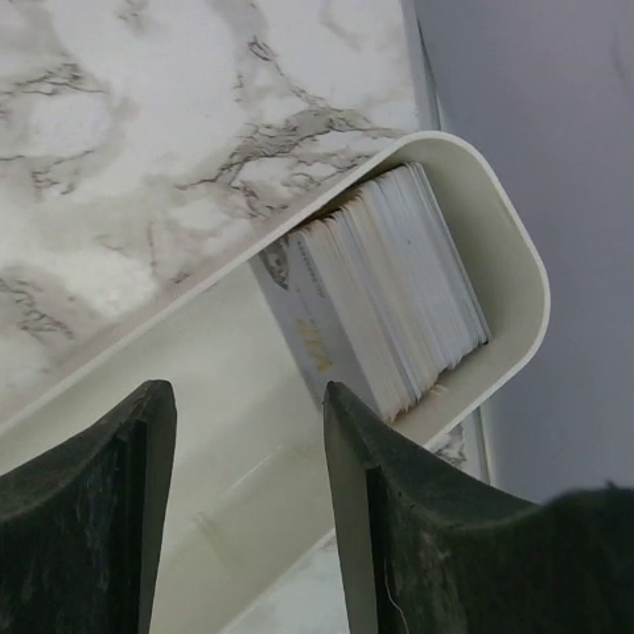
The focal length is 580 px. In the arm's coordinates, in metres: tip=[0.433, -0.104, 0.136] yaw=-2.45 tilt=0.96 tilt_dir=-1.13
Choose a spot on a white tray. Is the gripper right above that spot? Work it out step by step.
White tray: pixel (510, 264)
Where the gripper would land: (169, 373)
Gap right in the picture ≈ 0.126 m
Gap up in the picture ≈ 0.045 m
Picture right, in the arm's axes = (cos(yaw), sin(yaw)) = (cos(-2.45), sin(-2.45)) = (-0.770, -0.638)
Picture up, in the arm's axes = (-sin(yaw), cos(yaw)) = (0.638, -0.770)
Move = gap right × picture right + gap up × picture up = 0.126 × (-0.770, -0.638) + 0.045 × (0.638, -0.770) = (-0.068, -0.115) m
Goal = tip + move = (0.433, -0.104) + (-0.068, -0.115) = (0.365, -0.219) m
Length of the move = √((-0.068)² + (-0.115)²) = 0.134 m
Lined up (within 0.02 m)? 0.134 ≥ 0.02, so no
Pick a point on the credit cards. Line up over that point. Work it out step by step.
Credit cards: pixel (385, 297)
Where the gripper would land: (169, 373)
Gap right in the picture ≈ 0.077 m
Gap up in the picture ≈ 0.031 m
Picture right, in the arm's axes = (cos(yaw), sin(yaw)) = (cos(-2.45), sin(-2.45)) = (-0.770, -0.638)
Picture up, in the arm's axes = (-sin(yaw), cos(yaw)) = (0.638, -0.770)
Move = gap right × picture right + gap up × picture up = 0.077 × (-0.770, -0.638) + 0.031 × (0.638, -0.770) = (-0.040, -0.073) m
Goal = tip + move = (0.433, -0.104) + (-0.040, -0.073) = (0.393, -0.177) m
Length of the move = √((-0.040)² + (-0.073)²) = 0.083 m
Lined up already (within 0.02 m)? 0.083 ≥ 0.02, so no
